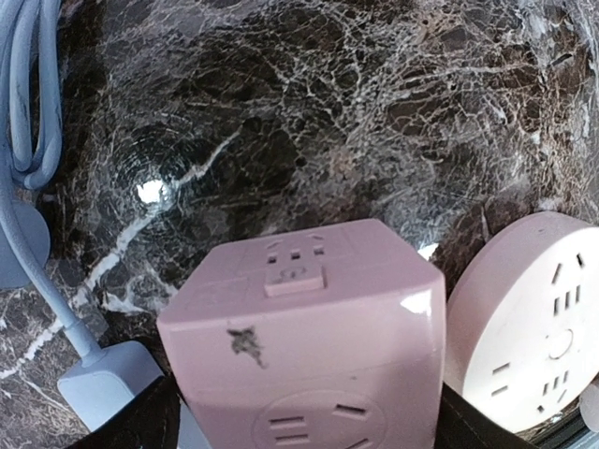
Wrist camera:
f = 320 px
Work out how far the gripper fingertips are from the pink socket cube at (304, 336). I need it in inches. No need to be exact.
2 inches
